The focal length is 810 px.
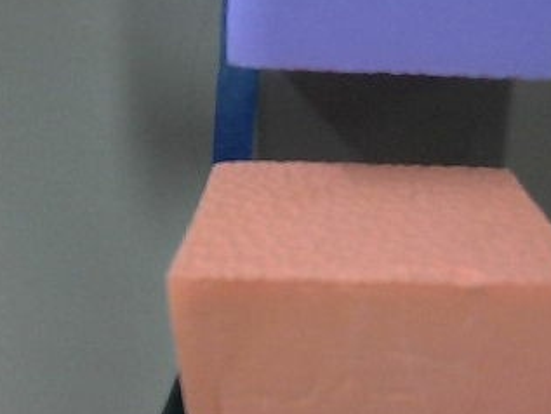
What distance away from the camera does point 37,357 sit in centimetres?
22.3

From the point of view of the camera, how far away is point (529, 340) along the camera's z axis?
0.349 feet

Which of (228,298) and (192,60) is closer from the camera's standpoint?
(228,298)

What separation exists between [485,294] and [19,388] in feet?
0.525

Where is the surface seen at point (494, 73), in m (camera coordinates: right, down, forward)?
(0.037, -0.022, 0.135)

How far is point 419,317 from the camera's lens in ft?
0.348

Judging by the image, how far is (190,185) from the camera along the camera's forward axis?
0.208 metres

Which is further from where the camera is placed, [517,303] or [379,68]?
[379,68]

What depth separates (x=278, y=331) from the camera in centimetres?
10.9

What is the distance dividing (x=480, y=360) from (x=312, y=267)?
0.026 metres

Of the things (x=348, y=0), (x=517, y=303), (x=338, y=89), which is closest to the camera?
(x=517, y=303)

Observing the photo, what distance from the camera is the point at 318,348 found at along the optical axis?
0.357ft

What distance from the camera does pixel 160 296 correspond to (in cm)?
21.6

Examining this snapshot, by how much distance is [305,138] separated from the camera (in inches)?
7.97

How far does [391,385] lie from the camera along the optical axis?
110 mm

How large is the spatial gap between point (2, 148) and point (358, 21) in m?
0.112

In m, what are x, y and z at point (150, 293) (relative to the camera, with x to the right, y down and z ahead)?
(-0.033, 0.023, 0.216)

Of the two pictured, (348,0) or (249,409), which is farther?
(348,0)

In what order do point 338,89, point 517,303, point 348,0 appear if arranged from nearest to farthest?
point 517,303, point 348,0, point 338,89

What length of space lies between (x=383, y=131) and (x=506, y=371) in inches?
3.99

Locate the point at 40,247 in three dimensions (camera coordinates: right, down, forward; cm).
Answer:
(-6.1, 1.1, 21.5)

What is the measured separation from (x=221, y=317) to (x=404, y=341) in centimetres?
2.4
